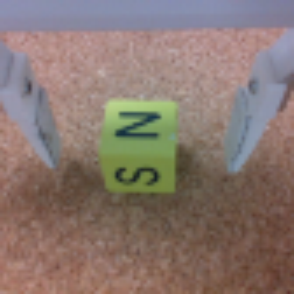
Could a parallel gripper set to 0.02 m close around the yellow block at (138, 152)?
No.
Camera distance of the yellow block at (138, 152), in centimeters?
Around 16.2 cm.
